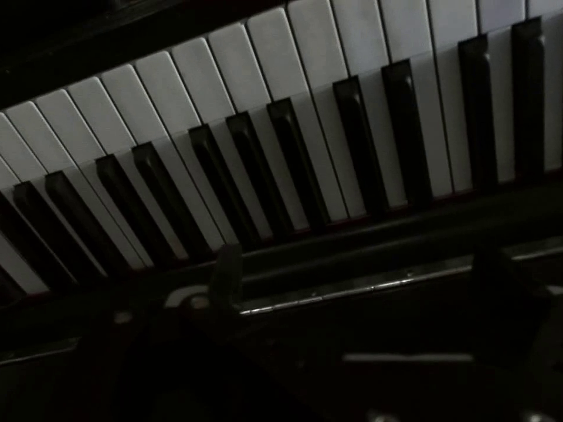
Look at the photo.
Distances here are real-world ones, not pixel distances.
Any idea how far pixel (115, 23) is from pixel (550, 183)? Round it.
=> 28 centimetres
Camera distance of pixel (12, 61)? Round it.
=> Somewhere near 27 centimetres.
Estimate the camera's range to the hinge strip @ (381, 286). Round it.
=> 27 centimetres or so.
